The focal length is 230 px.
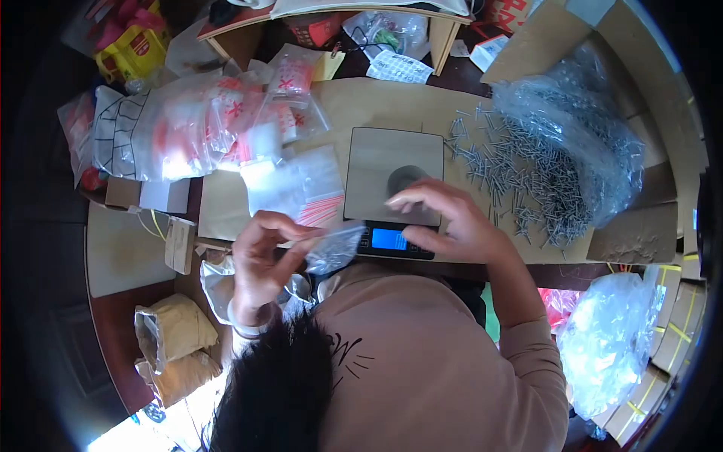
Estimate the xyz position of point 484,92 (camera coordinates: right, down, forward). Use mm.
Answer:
(272, -296, 404)

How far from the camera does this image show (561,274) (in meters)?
0.390

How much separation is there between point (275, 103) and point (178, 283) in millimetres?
1160

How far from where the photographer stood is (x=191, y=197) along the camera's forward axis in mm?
440

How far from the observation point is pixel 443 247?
22.2 cm

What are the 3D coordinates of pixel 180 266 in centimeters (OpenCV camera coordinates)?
(-57.8, 13.4, 56.1)

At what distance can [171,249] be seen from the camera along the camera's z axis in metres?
0.559

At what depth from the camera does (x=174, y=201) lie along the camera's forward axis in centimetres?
39.5

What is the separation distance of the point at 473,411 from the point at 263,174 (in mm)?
474

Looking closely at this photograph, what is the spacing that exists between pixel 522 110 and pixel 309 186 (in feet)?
1.564

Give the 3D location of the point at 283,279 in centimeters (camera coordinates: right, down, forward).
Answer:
(-7.7, 5.3, 21.3)

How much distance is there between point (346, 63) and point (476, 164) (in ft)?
1.129

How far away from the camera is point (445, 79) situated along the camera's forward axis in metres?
0.409

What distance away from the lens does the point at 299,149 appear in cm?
41.1

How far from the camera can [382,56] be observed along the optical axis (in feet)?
1.148

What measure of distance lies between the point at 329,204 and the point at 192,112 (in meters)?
0.319

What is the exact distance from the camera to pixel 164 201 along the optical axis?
37.1 centimetres

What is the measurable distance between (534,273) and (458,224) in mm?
369

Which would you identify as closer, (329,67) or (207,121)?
(207,121)
